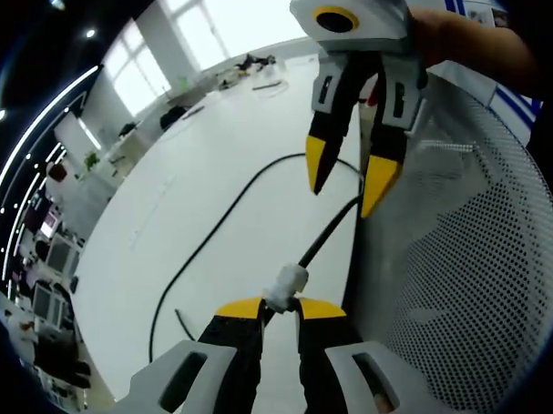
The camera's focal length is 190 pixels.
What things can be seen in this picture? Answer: There are two yellow-tipped grippers, a black cable with a whitish lump on it, a white table, a grey mesh surface, part of a hand or arm, windows and ceiling lights.
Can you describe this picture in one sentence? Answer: Two grippers with yellow tips are working with a black cable over a white table in a bright office-like room, with a grey mesh surface on the right.
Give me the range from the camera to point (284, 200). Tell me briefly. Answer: Roughly 36.8 cm from the viewpoint.
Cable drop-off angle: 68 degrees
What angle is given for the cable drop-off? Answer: 68 degrees
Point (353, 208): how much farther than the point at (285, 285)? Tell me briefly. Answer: By about 19.7 cm.
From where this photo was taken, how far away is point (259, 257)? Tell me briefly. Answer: 31.0 cm or so.
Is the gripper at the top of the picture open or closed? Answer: It is open, with its two yellow-tipped fingers apart.
